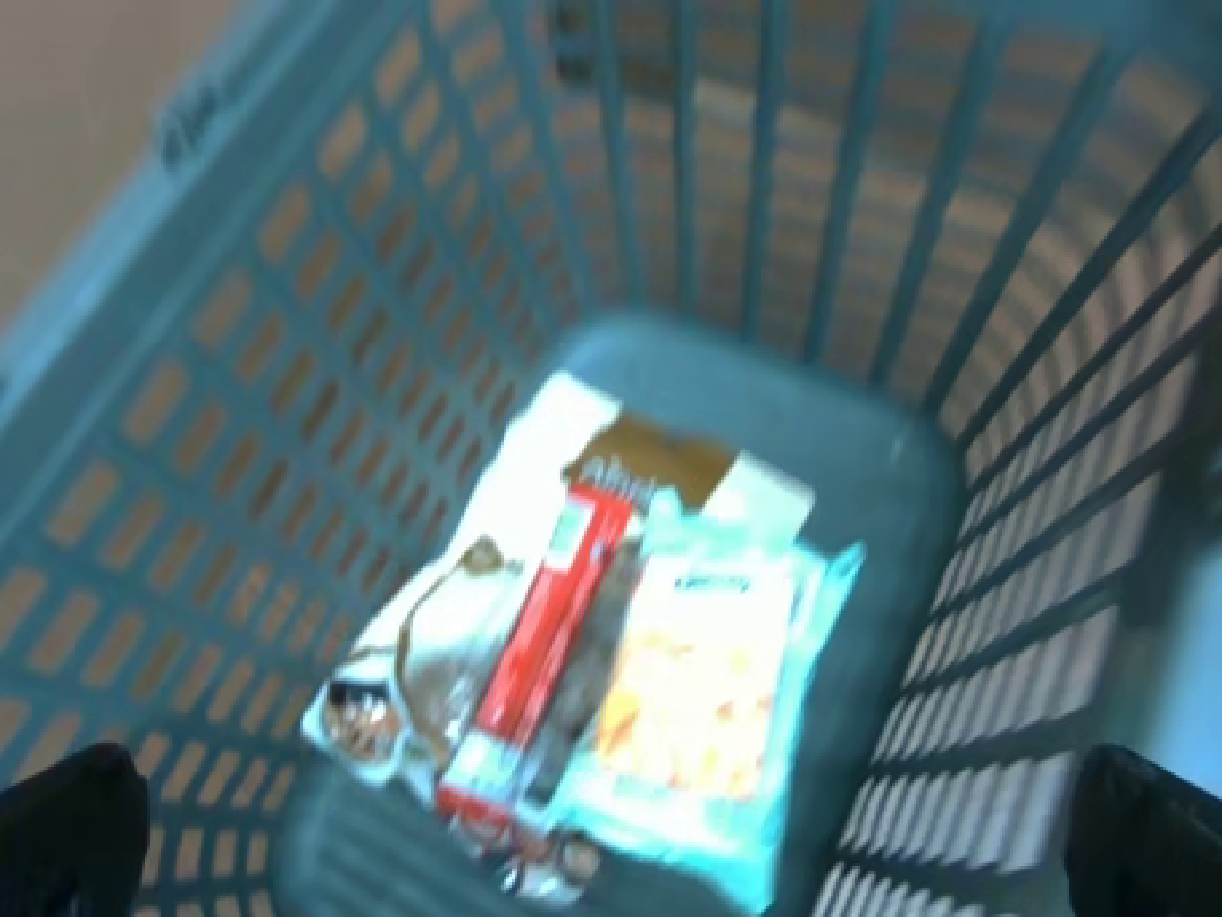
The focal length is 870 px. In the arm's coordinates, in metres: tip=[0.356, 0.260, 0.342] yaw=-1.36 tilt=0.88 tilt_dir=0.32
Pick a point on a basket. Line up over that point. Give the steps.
Basket: pixel (960, 245)
Going straight down, the gripper lands at: (671, 846)
Error right in the image ≈ 0.120 m
Error up in the image ≈ 0.218 m
Image right, in the arm's axes = (cos(yaw), sin(yaw)) = (cos(-1.36), sin(-1.36)) = (0.209, -0.978)
Image up, in the arm's axes = (-sin(yaw), cos(yaw)) = (0.978, 0.209)
Move = error right · image right + error up · image up = 0.120 · (0.209, -0.978) + 0.218 · (0.978, 0.209) = (0.238, -0.072) m
Goal = tip + move = (0.356, 0.260) + (0.238, -0.072) = (0.594, 0.188) m
Distance to move = √(0.238² + (-0.072)²) = 0.249 m
Lined up before the move (within 0.02 m)? 0.249 ≥ 0.02, so no
